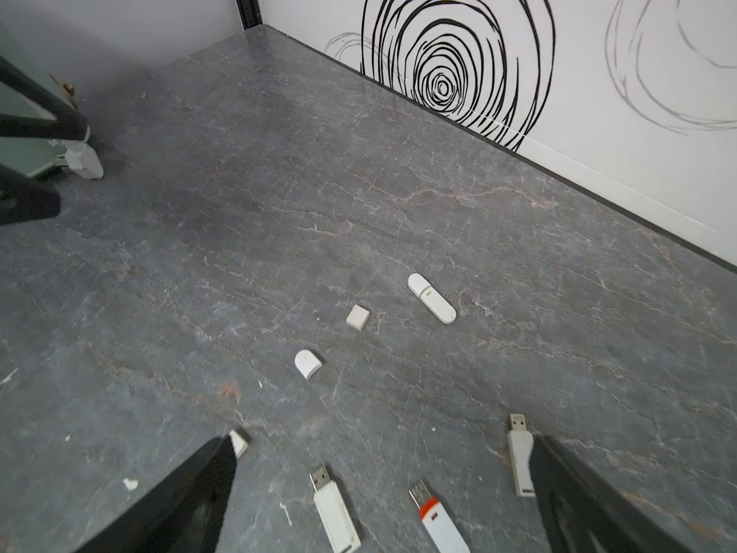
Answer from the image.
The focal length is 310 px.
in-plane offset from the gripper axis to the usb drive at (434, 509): 1 inch right; 6 inches down
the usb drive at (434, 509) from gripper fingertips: 7 inches
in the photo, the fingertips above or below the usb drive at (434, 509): above
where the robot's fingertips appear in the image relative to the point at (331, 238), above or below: below
